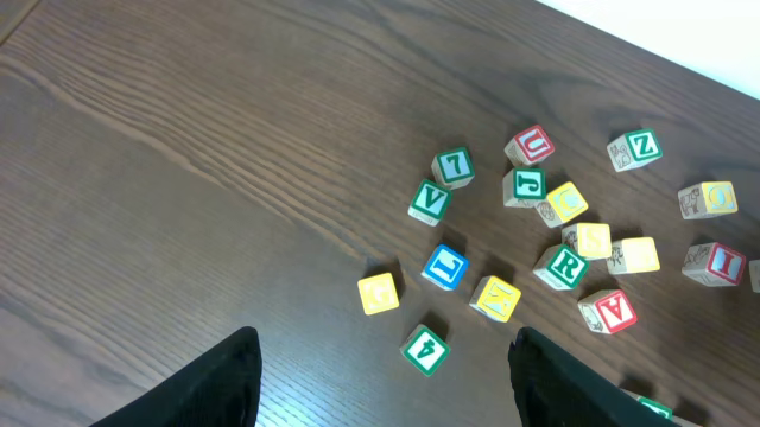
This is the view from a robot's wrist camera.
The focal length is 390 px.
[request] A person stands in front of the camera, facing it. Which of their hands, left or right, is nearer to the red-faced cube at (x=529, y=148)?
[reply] Left.
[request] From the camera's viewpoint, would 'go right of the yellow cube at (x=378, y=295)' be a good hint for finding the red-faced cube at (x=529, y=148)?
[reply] Yes.
